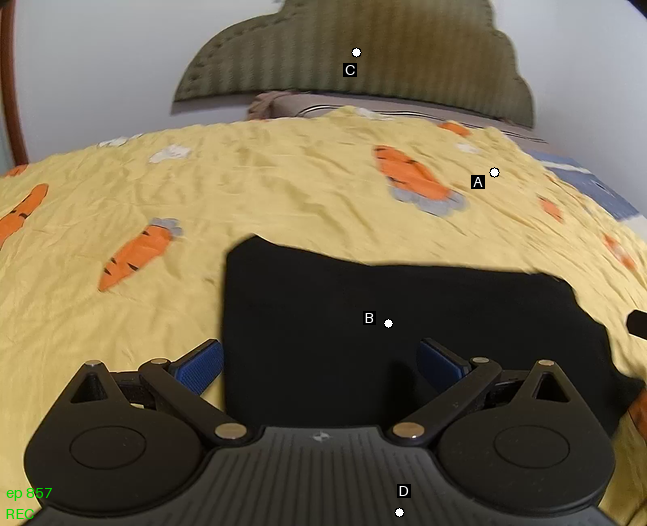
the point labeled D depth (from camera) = 38 mm
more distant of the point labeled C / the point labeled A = the point labeled C
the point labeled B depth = 185 mm
